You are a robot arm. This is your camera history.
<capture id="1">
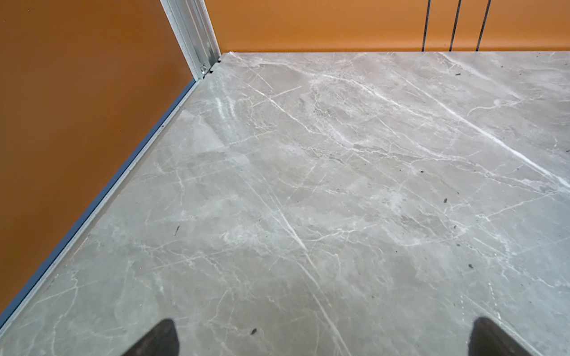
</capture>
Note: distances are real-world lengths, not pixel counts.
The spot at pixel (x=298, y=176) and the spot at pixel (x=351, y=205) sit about 5.8 cm from each other.
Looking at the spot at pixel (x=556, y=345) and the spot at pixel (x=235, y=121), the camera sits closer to the spot at pixel (x=556, y=345).
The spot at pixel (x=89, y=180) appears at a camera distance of 36.2 cm.
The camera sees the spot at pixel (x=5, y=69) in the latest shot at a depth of 28.2 cm.
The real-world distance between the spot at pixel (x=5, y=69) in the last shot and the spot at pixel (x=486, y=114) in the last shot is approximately 43.5 cm.
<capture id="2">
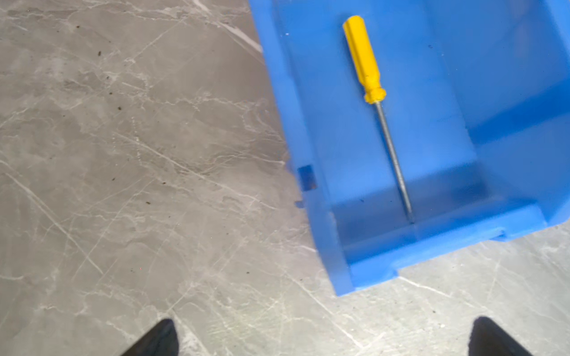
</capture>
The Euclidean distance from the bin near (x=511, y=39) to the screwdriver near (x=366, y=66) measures 10.4 cm.
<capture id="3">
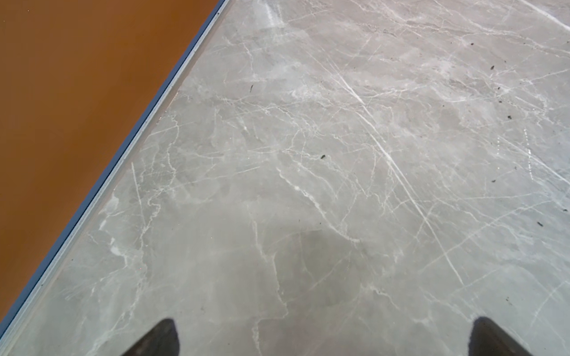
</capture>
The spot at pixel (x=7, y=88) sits 25.5 cm from the camera.
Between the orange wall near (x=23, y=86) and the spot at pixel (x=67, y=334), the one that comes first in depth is the spot at pixel (x=67, y=334).
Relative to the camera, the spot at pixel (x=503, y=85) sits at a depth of 22.6 cm.
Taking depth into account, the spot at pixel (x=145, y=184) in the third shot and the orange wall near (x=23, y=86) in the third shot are 11.3 cm apart.
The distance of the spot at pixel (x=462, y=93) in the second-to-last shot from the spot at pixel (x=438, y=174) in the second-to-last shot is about 6.6 cm.
